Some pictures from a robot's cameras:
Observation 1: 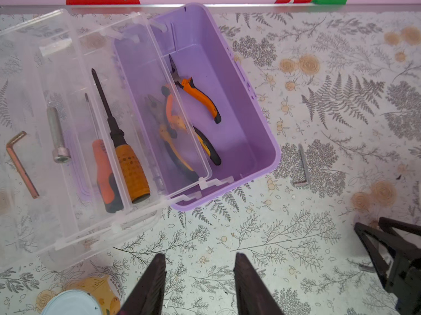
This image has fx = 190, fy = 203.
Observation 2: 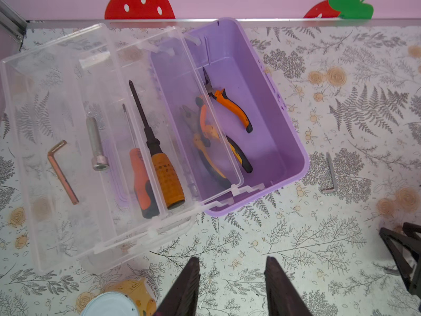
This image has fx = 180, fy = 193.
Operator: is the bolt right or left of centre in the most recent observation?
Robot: Left.
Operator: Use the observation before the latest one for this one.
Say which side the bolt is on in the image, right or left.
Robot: Left.
